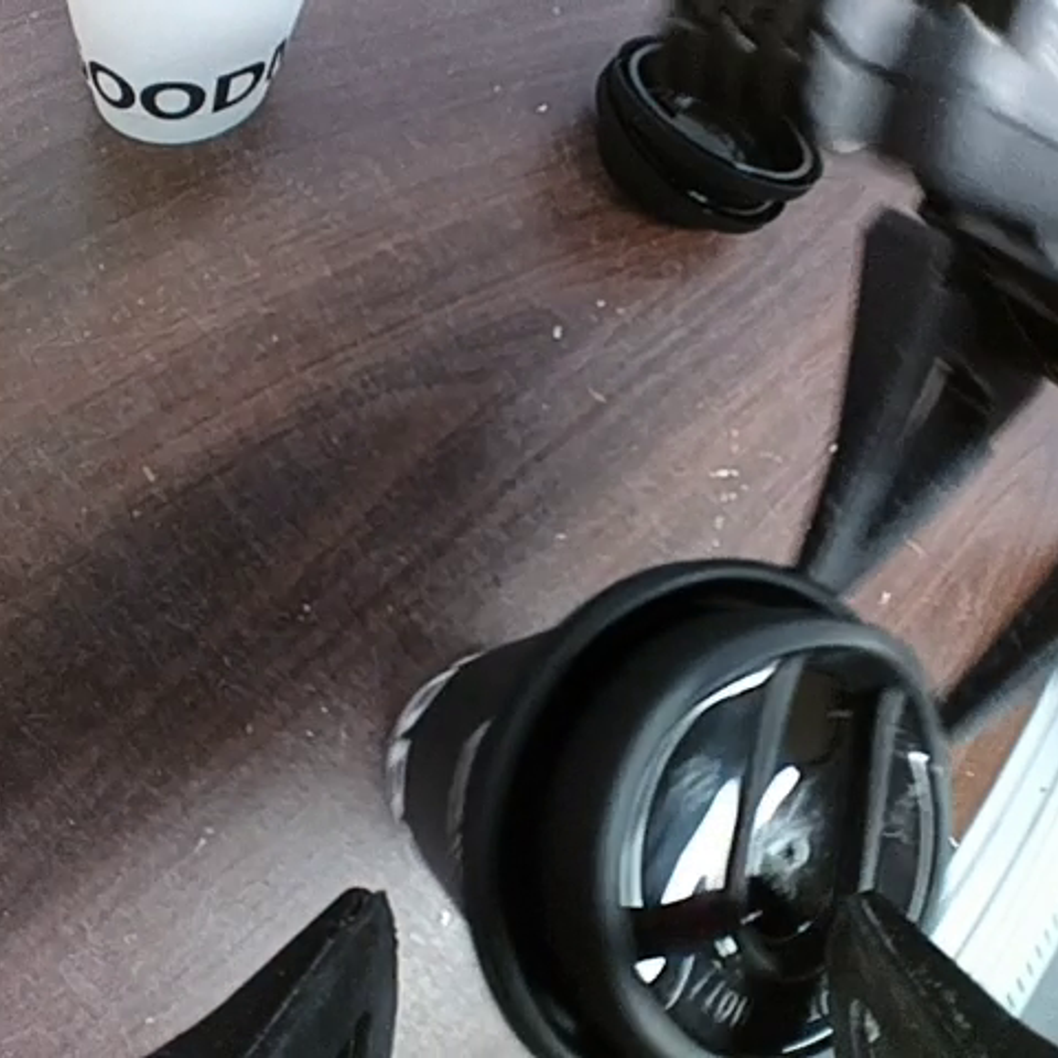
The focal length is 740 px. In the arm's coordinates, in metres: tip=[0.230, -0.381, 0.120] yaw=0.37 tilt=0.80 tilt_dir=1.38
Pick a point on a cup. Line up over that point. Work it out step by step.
Cup: at (177, 71)
Spot straight below the gripper: (614, 935)
Offset right in the image ≈ -0.098 m
Offset up in the image ≈ 0.188 m
Image right, in the arm's axes = (cos(yaw), sin(yaw)) = (cos(0.37), sin(0.37)) = (0.932, 0.362)
Image up, in the arm's axes = (-sin(yaw), cos(yaw)) = (-0.362, 0.932)
Move = offset right · image right + offset up · image up = -0.098 · (0.932, 0.362) + 0.188 · (-0.362, 0.932) = (-0.159, 0.140) m
Goal = tip + move = (0.230, -0.381) + (-0.159, 0.140) = (0.071, -0.241) m
Length of the move = √((-0.159)² + 0.140²) = 0.212 m
Lined up before moving (within 0.02 m)? 0.212 ≥ 0.02, so no
